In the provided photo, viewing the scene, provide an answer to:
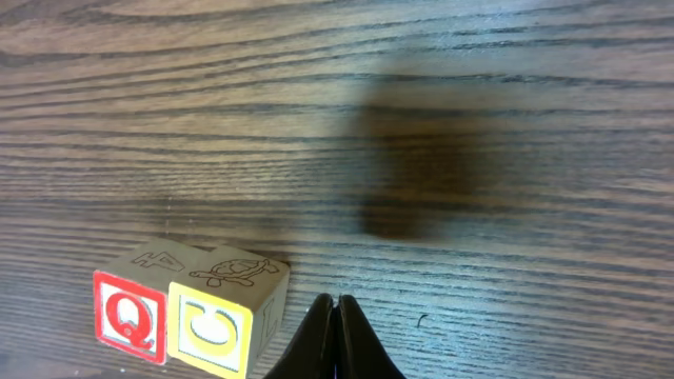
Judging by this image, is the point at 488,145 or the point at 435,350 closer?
the point at 488,145

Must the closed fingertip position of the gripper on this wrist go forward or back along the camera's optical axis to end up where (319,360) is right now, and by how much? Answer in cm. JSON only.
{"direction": "back", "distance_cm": 3.5}

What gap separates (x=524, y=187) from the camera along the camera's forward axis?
0.10m

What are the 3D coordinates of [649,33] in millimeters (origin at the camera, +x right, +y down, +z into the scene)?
(80, -39, 86)

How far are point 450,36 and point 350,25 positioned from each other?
0.03 m

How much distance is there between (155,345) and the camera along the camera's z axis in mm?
117

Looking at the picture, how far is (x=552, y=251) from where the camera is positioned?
0.10m

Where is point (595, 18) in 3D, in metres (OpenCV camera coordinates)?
(0.068, -0.044, 0.088)

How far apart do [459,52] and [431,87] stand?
0.01 m

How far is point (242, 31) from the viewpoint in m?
0.11

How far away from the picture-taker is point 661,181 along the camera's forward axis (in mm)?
93

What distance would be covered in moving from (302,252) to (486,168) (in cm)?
6.9

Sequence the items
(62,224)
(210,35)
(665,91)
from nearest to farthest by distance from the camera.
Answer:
(665,91) < (210,35) < (62,224)

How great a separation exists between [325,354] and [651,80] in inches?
4.17

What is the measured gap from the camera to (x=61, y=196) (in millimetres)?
152

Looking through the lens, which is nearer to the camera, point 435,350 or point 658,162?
point 658,162

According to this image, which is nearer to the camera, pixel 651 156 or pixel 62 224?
pixel 651 156

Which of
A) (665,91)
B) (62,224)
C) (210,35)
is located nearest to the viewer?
(665,91)

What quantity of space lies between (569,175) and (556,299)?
0.132ft

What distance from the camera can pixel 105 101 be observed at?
5.27 inches

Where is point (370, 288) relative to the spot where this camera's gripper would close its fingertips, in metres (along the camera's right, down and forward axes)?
(0.013, 0.002, 0.028)

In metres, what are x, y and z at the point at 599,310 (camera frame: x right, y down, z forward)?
(0.082, 0.038, 0.105)

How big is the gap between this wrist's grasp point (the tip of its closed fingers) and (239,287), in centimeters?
3.5

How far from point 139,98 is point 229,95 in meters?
0.04

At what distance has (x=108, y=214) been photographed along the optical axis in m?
0.15

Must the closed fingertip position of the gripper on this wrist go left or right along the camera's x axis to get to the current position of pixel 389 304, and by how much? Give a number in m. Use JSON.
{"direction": "right", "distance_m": 0.020}

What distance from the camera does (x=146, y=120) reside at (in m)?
0.13
